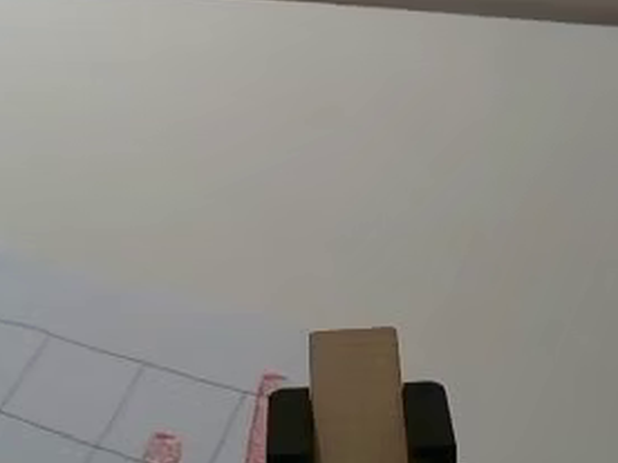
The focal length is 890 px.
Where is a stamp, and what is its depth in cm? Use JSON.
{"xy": [359, 457], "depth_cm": 16.1}
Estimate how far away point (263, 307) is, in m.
0.32
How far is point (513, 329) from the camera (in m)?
0.30
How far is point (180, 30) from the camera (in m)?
0.42
